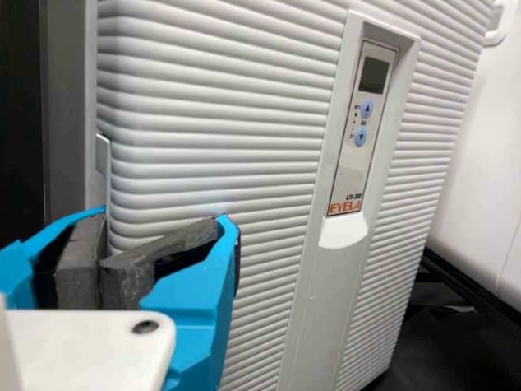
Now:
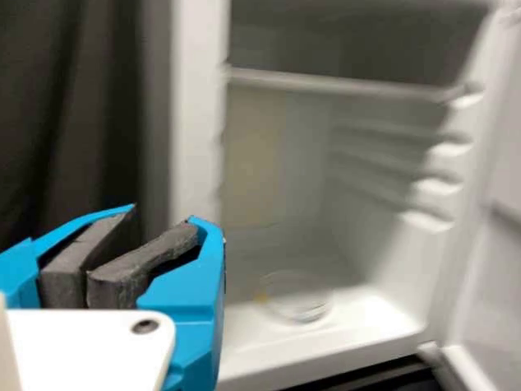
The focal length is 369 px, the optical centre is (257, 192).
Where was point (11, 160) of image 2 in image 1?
out of view
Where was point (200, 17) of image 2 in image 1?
out of view
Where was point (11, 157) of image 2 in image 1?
out of view
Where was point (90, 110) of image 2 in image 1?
out of view
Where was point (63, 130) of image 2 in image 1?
out of view
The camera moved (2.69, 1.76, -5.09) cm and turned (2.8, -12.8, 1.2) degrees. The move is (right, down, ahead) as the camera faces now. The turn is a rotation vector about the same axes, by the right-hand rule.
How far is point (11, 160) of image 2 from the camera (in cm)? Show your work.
Same point in image 1: out of view, so can't triangulate
Estimated depth ≈ 38.6 cm
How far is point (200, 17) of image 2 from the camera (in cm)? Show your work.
Same point in image 1: out of view, so can't triangulate
Estimated depth ≈ 21.6 cm
